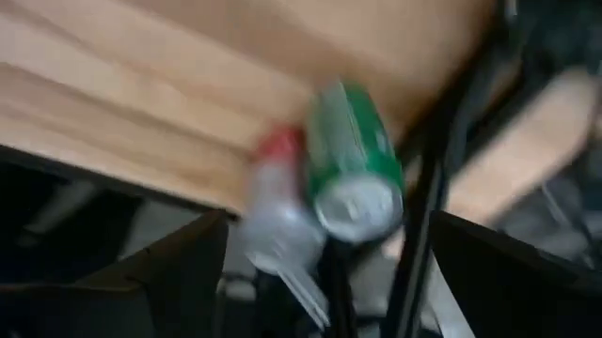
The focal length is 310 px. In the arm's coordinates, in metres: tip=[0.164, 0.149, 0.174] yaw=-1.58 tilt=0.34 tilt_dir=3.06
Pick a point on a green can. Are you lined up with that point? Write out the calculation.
Green can: pixel (353, 169)
Where the gripper would land: (326, 48)
Offset right in the picture ≈ 0.016 m
Offset up in the picture ≈ -0.037 m
Picture right, in the arm's axes = (cos(yaw), sin(yaw)) = (cos(-1.58), sin(-1.58)) = (-0.009, -1.000)
Picture up, in the arm's axes = (-sin(yaw), cos(yaw)) = (1.000, -0.009)
Move = offset right · picture right + offset up · picture up = 0.016 · (-0.009, -1.000) + (-0.037) · (1.000, -0.009) = (-0.037, -0.016) m
New position = tip + move = (0.164, 0.149) + (-0.037, -0.016) = (0.127, 0.133) m
Length of the move = √((-0.037)² + (-0.016)²) = 0.040 m
Lined up (within 0.02 m)? 0.040 ≥ 0.02, so no
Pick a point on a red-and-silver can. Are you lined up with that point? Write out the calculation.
Red-and-silver can: pixel (274, 216)
Where the gripper would land: (326, 48)
Offset right in the picture ≈ -0.036 m
Offset up in the picture ≈ -0.083 m
Picture right, in the arm's axes = (cos(yaw), sin(yaw)) = (cos(-1.58), sin(-1.58)) = (-0.009, -1.000)
Picture up, in the arm's axes = (-sin(yaw), cos(yaw)) = (1.000, -0.009)
Move = offset right · picture right + offset up · picture up = -0.036 · (-0.009, -1.000) + (-0.083) · (1.000, -0.009) = (-0.083, 0.037) m
New position = tip + move = (0.164, 0.149) + (-0.083, 0.037) = (0.081, 0.186) m
Length of the move = √((-0.083)² + 0.037²) = 0.091 m
Lined up (within 0.02 m)? 0.091 ≥ 0.02, so no
